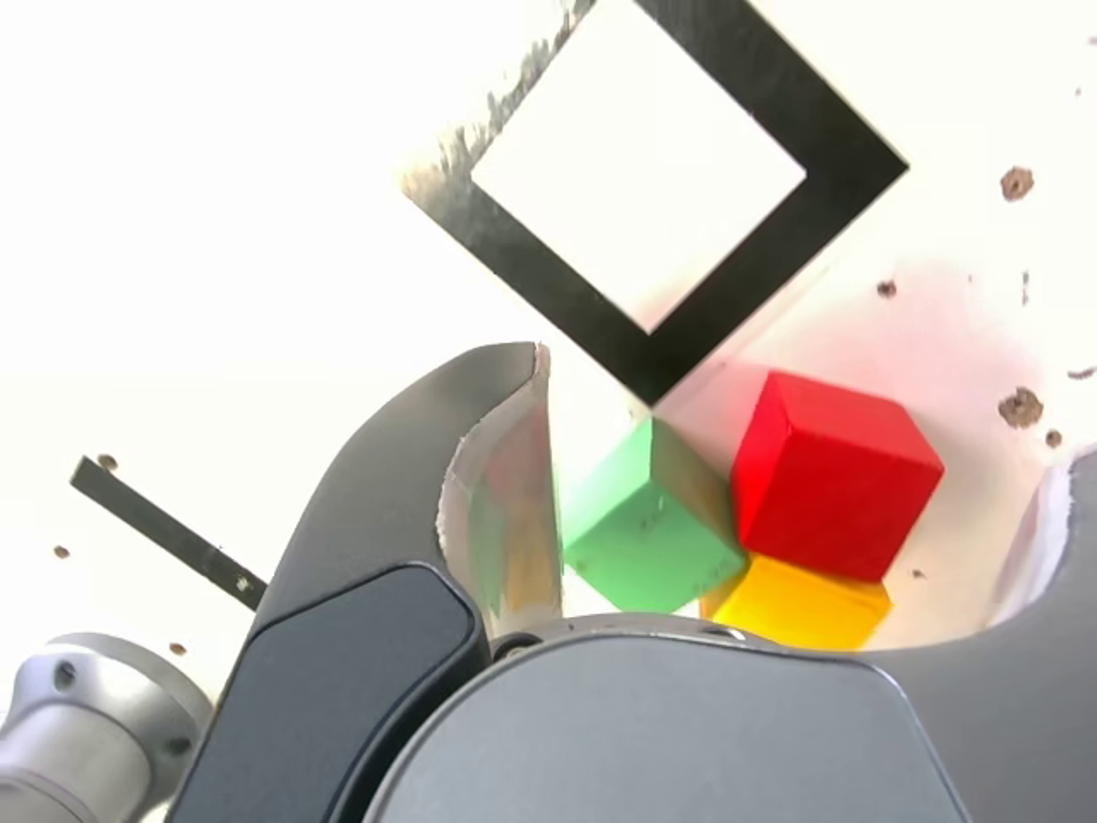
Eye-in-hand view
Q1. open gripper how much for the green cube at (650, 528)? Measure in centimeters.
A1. 5 centimeters

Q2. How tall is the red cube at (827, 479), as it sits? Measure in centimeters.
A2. 4 centimeters

